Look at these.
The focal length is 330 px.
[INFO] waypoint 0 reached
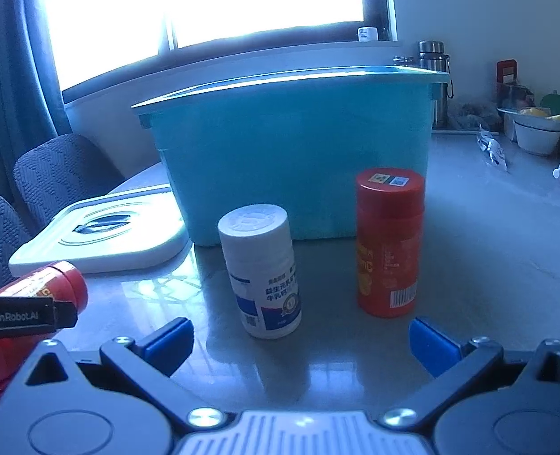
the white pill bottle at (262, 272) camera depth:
20.3 cm.
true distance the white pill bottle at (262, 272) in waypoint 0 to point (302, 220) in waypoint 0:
13.9 cm.
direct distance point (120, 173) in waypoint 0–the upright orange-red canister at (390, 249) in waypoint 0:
108.1 cm.
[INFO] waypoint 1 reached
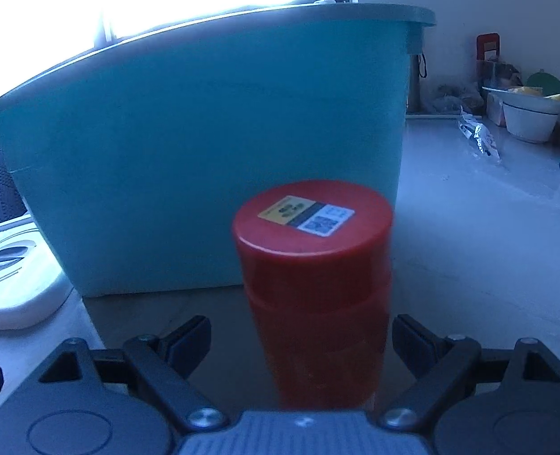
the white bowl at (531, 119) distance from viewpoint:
41.3 cm.
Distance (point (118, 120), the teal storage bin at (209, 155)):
5.3 cm.
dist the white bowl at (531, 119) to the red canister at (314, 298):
55.8 cm.
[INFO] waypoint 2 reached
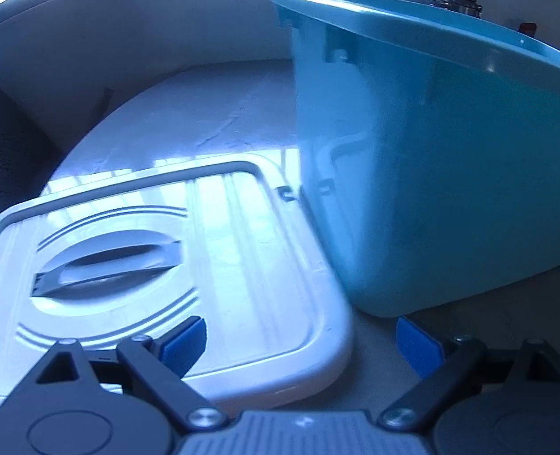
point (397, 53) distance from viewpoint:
9.9 cm.
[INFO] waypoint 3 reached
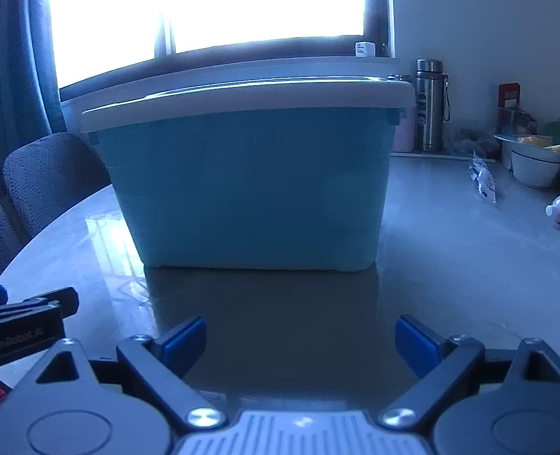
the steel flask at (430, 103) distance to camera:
68.5 cm.
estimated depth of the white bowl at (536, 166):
47.1 cm.
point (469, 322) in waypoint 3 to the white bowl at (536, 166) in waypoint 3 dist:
43.7 cm.
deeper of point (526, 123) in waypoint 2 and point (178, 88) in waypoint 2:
Point (178, 88) in waypoint 2.
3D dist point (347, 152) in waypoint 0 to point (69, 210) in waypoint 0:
51.2 cm.
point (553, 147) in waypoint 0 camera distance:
49.8 cm.
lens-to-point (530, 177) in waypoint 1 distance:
32.3 cm.
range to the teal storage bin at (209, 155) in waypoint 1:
16.7 cm.
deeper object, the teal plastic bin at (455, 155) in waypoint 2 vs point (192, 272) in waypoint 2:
Point (192, 272) in waypoint 2.
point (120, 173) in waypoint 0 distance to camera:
106.2 cm.
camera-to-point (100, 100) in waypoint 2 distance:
64.3 cm.
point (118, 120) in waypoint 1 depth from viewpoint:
15.2 cm.
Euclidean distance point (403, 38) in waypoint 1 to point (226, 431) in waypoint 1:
16.7 cm.
